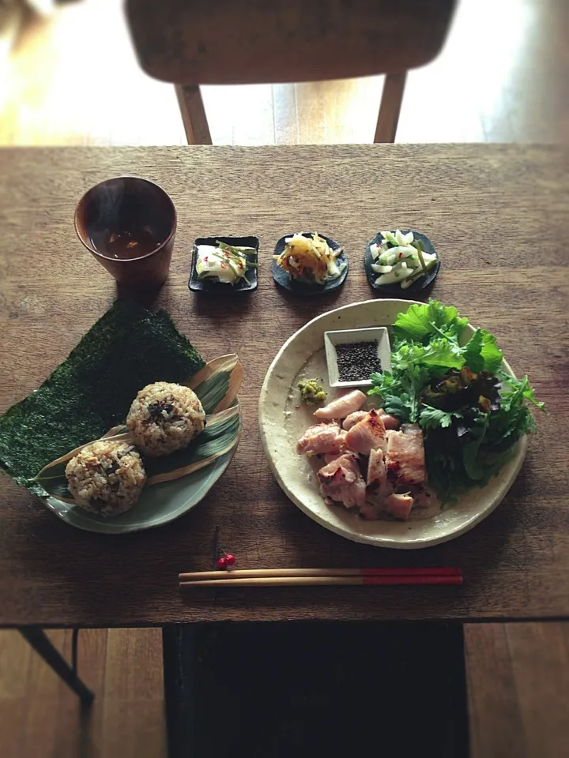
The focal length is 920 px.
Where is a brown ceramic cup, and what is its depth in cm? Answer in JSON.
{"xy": [129, 230], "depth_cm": 81.6}
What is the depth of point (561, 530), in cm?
73.4
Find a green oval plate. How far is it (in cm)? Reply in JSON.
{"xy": [149, 503], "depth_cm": 72.6}
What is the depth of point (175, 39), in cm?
81.8
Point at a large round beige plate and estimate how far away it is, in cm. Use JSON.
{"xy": [304, 470], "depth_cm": 75.4}
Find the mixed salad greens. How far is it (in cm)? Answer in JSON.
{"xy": [454, 397], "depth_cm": 73.7}
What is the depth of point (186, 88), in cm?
88.0
